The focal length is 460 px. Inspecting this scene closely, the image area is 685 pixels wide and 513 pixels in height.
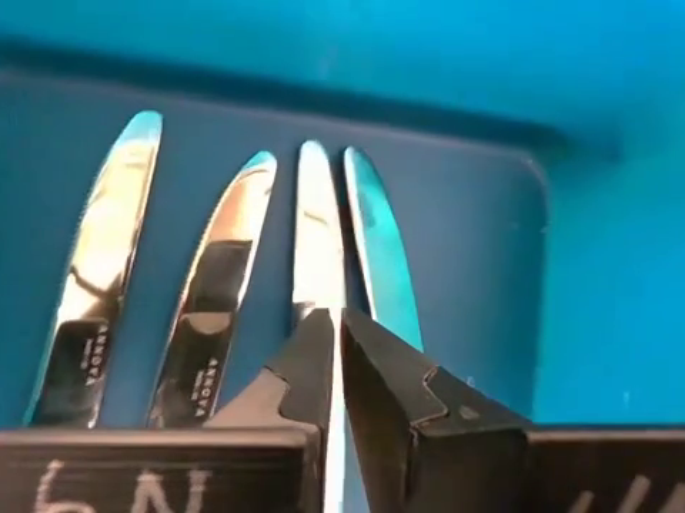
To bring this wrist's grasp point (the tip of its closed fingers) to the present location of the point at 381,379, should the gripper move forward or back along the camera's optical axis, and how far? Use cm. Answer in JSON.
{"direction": "back", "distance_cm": 3.5}

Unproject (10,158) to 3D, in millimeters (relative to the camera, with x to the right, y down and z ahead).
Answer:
(-83, -24, 107)

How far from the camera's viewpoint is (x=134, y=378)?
0.114 metres

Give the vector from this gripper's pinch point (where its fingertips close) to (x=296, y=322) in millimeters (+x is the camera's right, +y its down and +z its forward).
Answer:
(-13, 0, 15)

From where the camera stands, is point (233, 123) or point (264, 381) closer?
point (264, 381)

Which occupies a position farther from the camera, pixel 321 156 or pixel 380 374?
pixel 321 156

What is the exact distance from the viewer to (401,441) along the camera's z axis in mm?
68

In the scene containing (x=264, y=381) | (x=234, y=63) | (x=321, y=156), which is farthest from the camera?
(x=321, y=156)

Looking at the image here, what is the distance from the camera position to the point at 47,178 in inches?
4.33

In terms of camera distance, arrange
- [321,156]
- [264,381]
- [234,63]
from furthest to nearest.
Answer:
[321,156] → [234,63] → [264,381]

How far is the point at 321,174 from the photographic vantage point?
0.417 feet

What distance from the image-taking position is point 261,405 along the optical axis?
62mm

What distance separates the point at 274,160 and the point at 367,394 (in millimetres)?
69

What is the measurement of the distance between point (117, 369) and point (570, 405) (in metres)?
0.127

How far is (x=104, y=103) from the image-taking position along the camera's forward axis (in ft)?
0.372

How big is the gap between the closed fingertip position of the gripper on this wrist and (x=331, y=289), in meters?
0.020

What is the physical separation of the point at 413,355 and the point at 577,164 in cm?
9.1

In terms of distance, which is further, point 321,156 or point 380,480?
point 321,156

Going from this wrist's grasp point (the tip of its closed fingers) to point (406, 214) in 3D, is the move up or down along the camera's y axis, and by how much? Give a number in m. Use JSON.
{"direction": "up", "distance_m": 0.030}

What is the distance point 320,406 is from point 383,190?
8.2 cm

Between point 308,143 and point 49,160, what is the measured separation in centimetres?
6.7

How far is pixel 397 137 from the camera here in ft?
0.448

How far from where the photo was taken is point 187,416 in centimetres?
11.5

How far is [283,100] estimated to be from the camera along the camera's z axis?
12.1 centimetres

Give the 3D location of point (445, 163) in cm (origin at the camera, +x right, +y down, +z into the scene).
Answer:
(3.1, -2.8, 14.2)

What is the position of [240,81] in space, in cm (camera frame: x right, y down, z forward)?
(-2.6, -4.4, 11.4)

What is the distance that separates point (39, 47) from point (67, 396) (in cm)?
8.4
